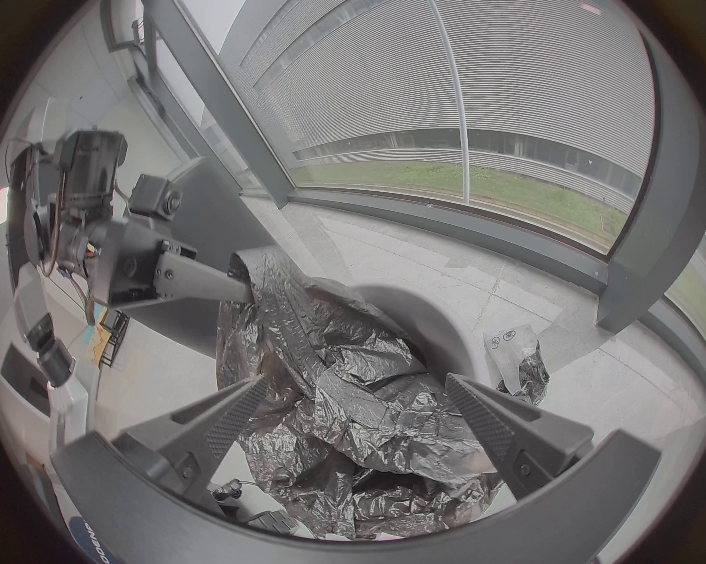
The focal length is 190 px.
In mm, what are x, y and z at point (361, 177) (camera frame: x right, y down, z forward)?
(32, -398, 666)

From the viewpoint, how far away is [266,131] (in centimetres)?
77.2

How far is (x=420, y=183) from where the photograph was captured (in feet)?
1.70

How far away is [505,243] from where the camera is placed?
1.226 ft

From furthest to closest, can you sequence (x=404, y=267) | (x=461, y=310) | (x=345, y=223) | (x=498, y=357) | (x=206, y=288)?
(x=345, y=223) > (x=404, y=267) > (x=461, y=310) > (x=498, y=357) > (x=206, y=288)

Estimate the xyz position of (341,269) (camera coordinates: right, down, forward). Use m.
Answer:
(-0.033, -0.043, 0.582)

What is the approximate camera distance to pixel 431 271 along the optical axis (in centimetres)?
45.7

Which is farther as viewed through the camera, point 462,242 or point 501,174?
point 462,242

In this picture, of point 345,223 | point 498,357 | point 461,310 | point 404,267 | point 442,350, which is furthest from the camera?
point 345,223

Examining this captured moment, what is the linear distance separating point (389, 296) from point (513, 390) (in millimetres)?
261

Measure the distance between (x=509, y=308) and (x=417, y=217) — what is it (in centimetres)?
34.5

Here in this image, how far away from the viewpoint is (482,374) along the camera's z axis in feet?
0.38

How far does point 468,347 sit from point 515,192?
0.44 m

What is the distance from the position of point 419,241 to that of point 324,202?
0.50 metres

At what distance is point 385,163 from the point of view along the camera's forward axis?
1.777 feet

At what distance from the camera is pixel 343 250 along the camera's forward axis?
0.63 m

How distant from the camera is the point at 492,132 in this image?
26.8 cm

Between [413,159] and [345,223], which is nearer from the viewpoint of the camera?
[413,159]

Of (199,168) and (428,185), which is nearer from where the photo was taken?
(199,168)

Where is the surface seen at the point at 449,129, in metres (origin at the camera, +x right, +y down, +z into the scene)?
(0.219, -0.349, 0.329)

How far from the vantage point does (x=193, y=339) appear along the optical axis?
0.26 m

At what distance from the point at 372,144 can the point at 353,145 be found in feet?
0.28

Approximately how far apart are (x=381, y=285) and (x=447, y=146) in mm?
416
